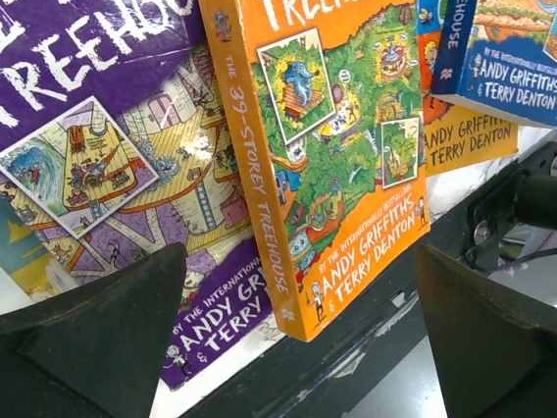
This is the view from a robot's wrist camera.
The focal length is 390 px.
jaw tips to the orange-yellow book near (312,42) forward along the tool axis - 7.5 centimeters.
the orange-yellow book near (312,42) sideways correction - 0.5 centimeters right.
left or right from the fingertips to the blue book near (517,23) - Right.
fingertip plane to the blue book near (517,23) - 17.1 centimeters.
